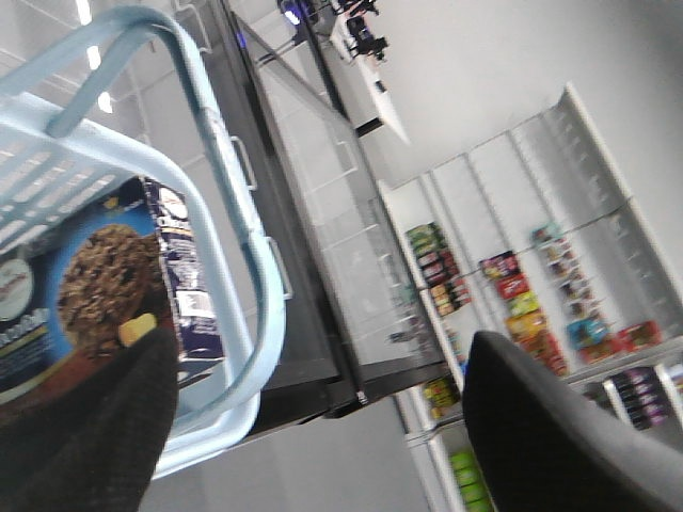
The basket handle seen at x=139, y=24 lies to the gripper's left.
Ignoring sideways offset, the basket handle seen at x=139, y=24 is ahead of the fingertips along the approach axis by 146mm.
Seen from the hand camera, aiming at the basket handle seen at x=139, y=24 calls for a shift up.
